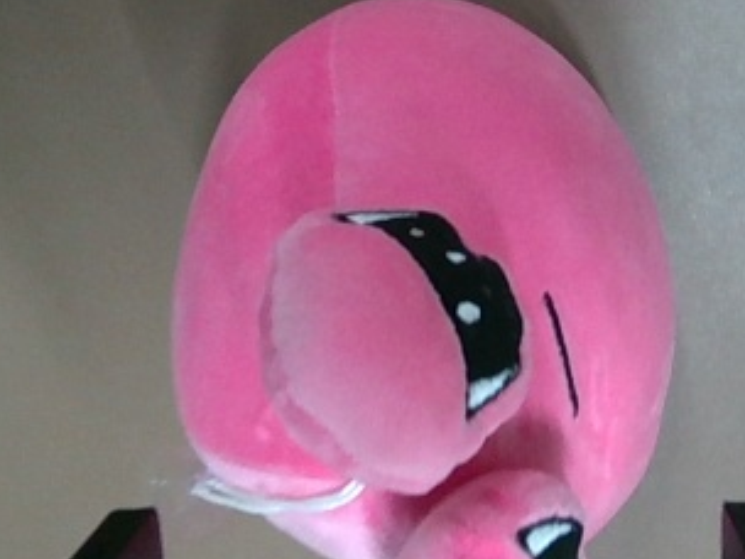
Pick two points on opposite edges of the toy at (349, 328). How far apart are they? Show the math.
Real span ≈ 14.4 cm
Edge pixels: (183, 243), (638, 475)
Apparent span = √((638 - 183)² + (475 - 243)²) = 511 px
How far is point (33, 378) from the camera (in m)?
0.394
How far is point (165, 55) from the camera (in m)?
0.362
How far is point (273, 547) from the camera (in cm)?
39.6
